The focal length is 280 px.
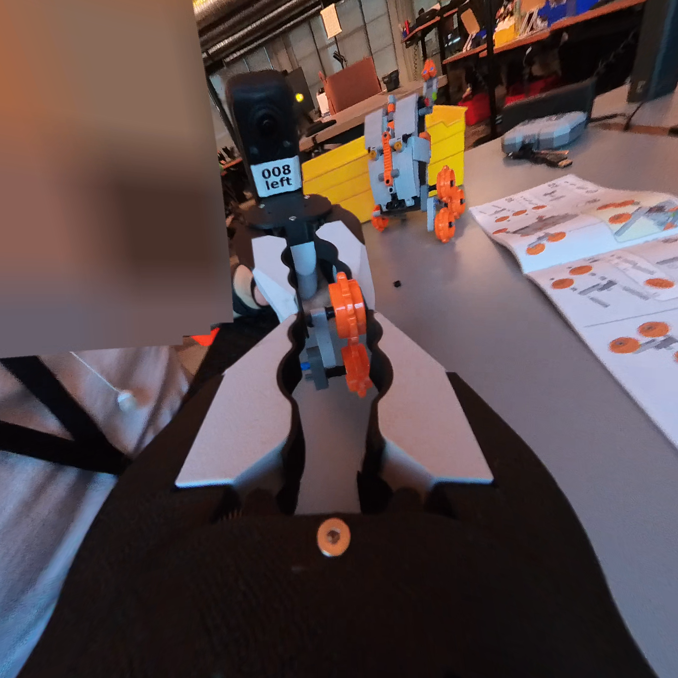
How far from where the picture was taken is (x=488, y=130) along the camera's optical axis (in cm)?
317.5

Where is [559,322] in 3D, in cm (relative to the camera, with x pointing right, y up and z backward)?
(16.4, 1.2, -21.1)

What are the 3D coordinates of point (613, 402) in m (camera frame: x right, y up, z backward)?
(0.155, -0.036, -0.160)

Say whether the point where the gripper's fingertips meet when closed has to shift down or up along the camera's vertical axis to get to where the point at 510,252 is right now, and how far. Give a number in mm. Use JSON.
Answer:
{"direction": "up", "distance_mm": 76}

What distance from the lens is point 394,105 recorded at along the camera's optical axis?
0.330 m

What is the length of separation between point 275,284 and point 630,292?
247 mm

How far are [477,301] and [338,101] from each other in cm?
282.4

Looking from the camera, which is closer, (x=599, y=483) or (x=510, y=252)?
(x=599, y=483)

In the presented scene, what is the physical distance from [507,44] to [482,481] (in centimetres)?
376.5

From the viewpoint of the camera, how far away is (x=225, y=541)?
50 mm

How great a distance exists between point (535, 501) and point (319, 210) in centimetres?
22.7

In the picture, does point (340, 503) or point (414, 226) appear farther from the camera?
point (414, 226)

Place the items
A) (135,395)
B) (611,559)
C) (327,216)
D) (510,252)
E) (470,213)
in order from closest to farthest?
(611,559)
(327,216)
(135,395)
(510,252)
(470,213)

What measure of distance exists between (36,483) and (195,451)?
213 millimetres

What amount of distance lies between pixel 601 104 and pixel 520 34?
3152 millimetres

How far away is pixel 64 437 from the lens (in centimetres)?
20.7

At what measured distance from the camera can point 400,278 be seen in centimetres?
33.4

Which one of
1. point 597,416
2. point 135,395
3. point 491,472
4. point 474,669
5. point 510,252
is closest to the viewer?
point 474,669

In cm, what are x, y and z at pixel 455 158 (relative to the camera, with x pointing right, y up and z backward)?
(18.2, 28.2, -44.5)

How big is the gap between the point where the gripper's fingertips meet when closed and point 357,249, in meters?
0.062

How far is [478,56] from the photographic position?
3.068m

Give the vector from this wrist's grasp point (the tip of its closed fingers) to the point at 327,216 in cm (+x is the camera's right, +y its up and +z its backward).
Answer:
(-0.8, 8.6, -7.7)

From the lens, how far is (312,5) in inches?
194.13

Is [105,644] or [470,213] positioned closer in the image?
[105,644]

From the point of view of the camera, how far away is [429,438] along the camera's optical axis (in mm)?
72

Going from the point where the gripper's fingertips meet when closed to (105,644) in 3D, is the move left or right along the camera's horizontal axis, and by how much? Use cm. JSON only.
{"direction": "left", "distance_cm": 3.1}

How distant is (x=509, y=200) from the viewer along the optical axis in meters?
0.372
